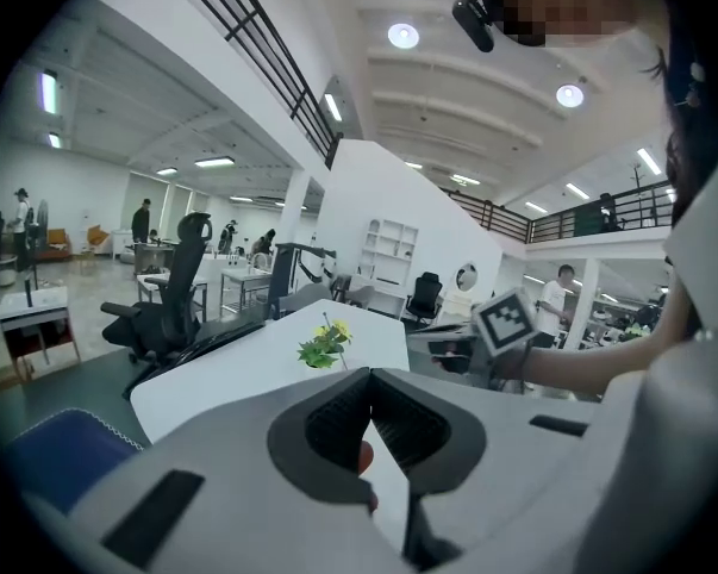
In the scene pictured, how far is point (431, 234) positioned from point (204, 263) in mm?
4806

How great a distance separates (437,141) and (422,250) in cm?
506.5

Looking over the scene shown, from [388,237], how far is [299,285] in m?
1.85

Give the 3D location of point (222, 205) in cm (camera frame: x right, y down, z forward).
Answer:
(-452.3, -264.7, 479.1)

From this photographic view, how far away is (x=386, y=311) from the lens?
3.54 meters

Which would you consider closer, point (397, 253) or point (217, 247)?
point (397, 253)

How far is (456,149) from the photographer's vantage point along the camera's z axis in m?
5.01

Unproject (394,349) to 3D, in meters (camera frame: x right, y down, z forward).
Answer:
(0.161, 0.285, 0.783)

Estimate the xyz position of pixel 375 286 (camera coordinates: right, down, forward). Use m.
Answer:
(0.297, -0.010, 3.185)

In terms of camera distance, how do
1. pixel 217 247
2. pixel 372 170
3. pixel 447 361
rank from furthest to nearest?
pixel 217 247 → pixel 372 170 → pixel 447 361

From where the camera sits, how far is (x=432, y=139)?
4.97 metres

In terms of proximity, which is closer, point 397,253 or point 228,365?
point 228,365

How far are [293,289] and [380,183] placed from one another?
259.0 cm

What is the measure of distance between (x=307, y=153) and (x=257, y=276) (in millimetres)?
2141

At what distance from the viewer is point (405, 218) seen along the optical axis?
3.22 meters

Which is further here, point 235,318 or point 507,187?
point 507,187

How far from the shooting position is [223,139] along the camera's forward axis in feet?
6.55

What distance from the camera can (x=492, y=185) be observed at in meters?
6.08

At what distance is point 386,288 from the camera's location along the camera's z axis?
3.19 meters

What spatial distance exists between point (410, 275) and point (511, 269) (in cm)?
388.6

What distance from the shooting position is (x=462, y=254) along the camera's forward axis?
3.23 m

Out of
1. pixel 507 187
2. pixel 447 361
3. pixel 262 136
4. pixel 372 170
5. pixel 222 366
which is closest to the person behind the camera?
pixel 447 361

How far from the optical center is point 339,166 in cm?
334.0
